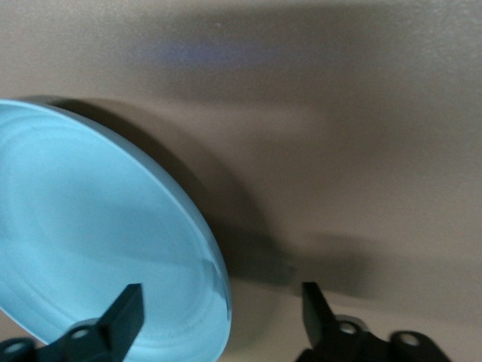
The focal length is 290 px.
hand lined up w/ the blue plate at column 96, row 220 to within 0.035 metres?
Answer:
no
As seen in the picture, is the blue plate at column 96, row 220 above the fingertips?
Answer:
yes
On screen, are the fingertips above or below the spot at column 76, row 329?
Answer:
above
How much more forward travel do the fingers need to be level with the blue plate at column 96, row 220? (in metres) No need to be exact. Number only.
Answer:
0.02
